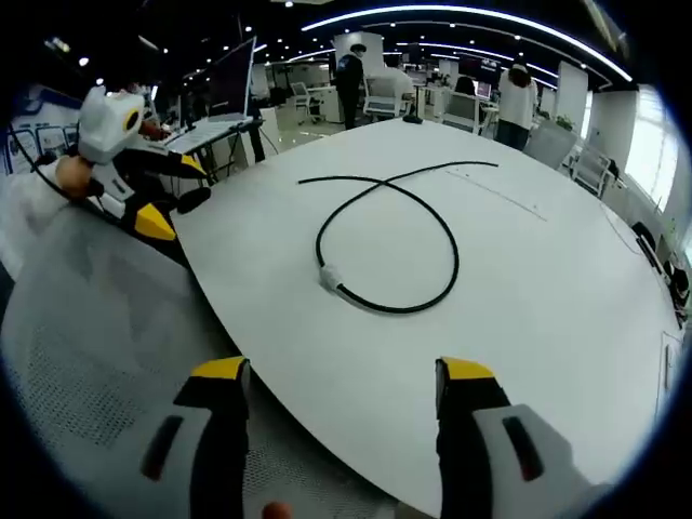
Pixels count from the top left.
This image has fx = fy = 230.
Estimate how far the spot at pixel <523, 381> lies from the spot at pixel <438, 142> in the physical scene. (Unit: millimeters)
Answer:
approx 774mm
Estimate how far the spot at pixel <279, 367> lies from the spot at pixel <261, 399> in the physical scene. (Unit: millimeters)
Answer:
approx 41mm
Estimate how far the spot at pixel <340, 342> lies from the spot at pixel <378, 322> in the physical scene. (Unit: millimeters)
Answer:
approx 48mm
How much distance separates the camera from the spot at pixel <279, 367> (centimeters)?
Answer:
It's about 20.9cm away.
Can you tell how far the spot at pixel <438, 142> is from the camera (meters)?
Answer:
Its depth is about 0.687m.
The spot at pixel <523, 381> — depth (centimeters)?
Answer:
Approximately 16.6cm.
